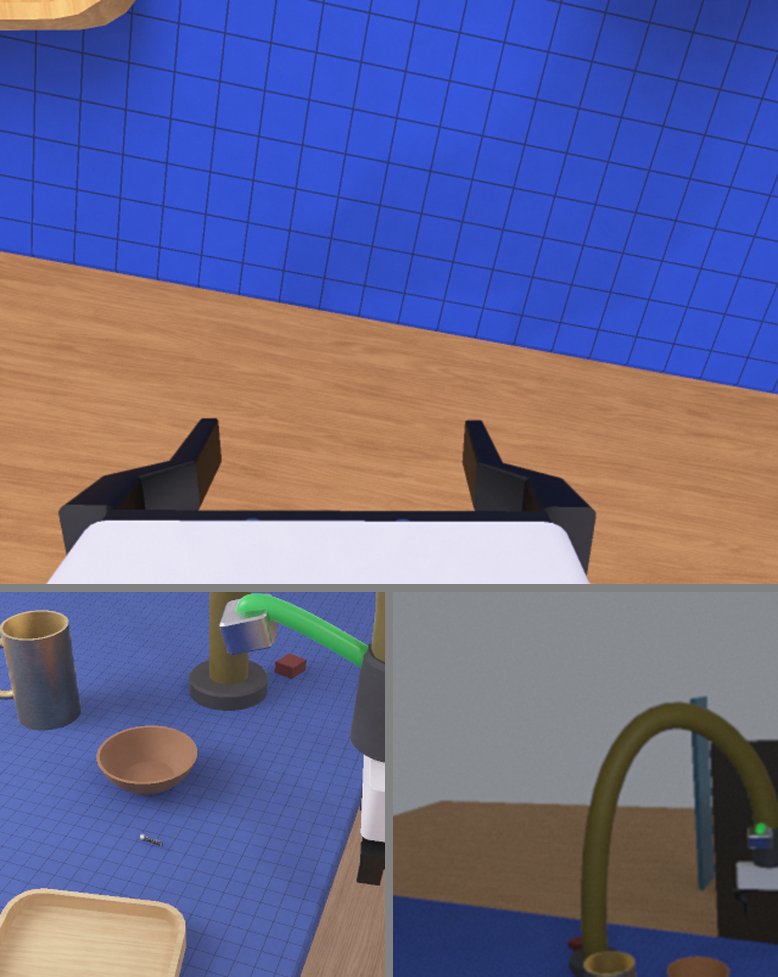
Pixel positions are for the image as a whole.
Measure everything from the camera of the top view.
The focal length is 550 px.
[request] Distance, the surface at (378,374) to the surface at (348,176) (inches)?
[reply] approx 34.4 in
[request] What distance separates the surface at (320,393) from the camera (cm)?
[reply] That's 105.5 cm.
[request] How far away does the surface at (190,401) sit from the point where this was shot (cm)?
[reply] About 105.7 cm.
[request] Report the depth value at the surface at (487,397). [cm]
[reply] Approximately 106.1 cm.
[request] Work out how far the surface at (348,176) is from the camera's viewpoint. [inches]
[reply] The depth is 7.7 in.
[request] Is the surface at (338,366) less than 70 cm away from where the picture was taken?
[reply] No
